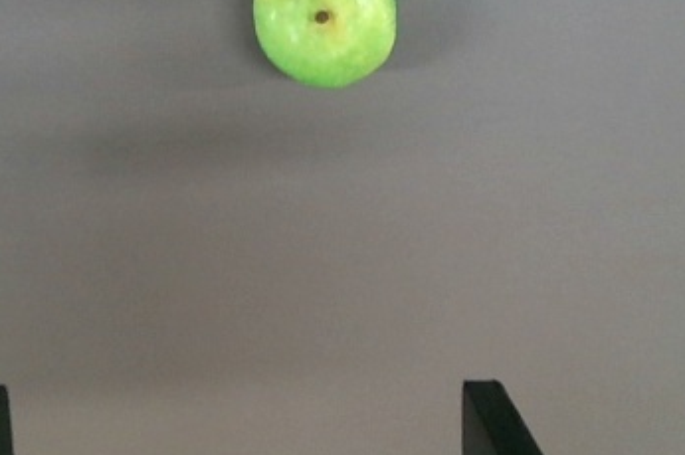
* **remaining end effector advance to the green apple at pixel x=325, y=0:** 24 cm
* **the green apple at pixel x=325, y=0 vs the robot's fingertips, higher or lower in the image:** higher
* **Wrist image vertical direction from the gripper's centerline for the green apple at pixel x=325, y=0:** up
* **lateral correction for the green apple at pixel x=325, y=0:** right
